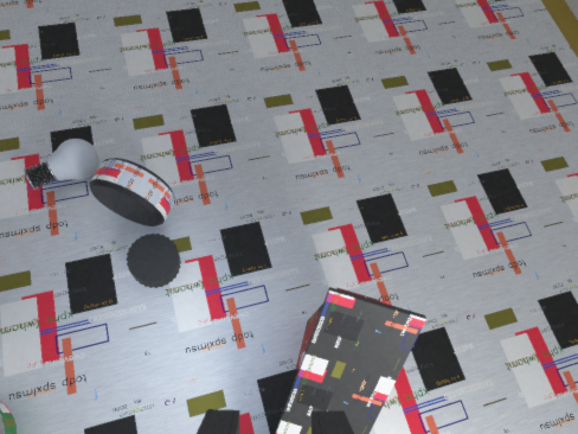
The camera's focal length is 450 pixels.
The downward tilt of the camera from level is 65°.
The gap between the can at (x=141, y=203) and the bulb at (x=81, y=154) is 2.2 centimetres.
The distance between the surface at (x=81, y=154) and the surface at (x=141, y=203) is 10.8 centimetres.
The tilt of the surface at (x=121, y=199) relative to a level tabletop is 90°.
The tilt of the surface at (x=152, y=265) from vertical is 90°.
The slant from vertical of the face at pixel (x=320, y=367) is 43°.
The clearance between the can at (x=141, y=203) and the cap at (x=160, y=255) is 0.9 centimetres.
